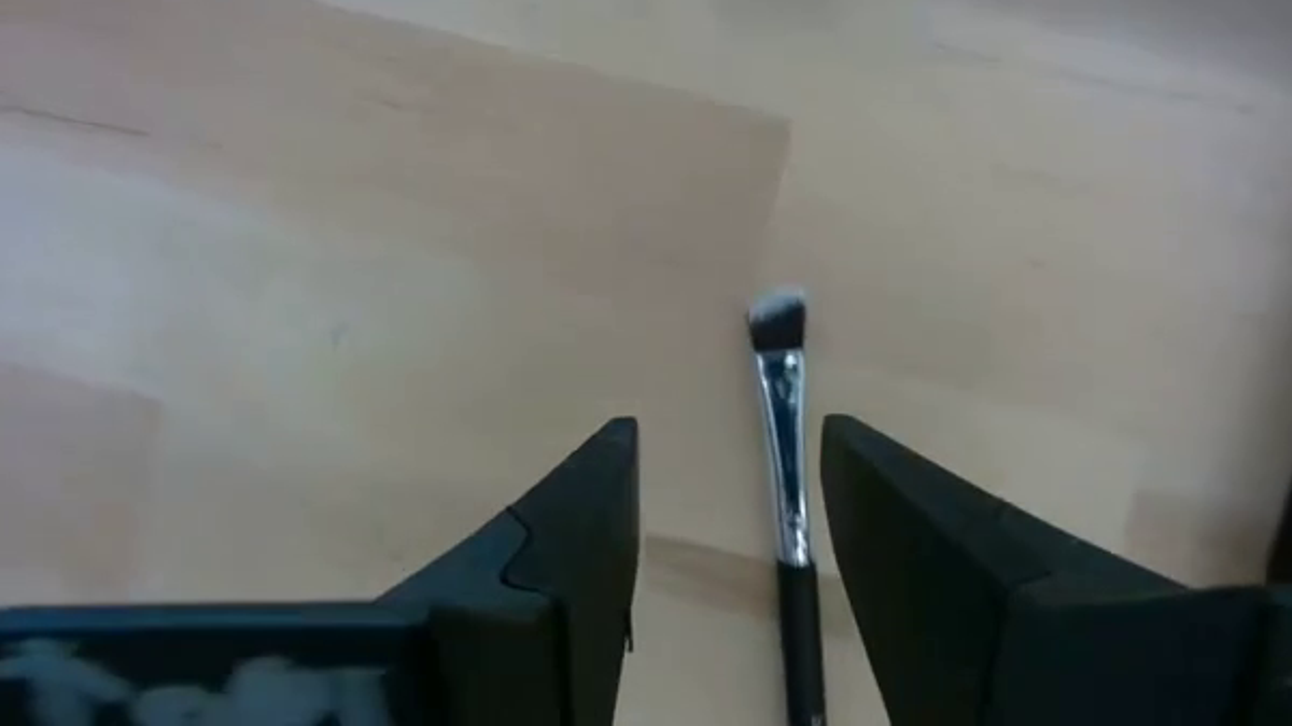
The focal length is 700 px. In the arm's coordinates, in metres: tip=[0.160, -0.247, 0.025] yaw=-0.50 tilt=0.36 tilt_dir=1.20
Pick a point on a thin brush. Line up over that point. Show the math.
Thin brush: at (778, 309)
Where the gripper would land: (737, 421)
Gap right in the image: about 0.009 m
Gap up in the image: about 0.024 m
Image right, in the arm's axes = (cos(yaw), sin(yaw)) = (cos(-0.50), sin(-0.50)) = (0.878, -0.479)
Image up, in the arm's axes = (-sin(yaw), cos(yaw)) = (0.479, 0.878)
Move = gap right * image right + gap up * image up = 0.009 * (0.878, -0.479) + 0.024 * (0.479, 0.878) = (0.019, 0.017) m
Goal = tip + move = (0.160, -0.247) + (0.019, 0.017) = (0.179, -0.230) m
Length of the move = sqrt(0.019^2 + 0.017^2) = 0.025 m
Lined up already (within 0.02 m)? 0.025 >= 0.02, so no
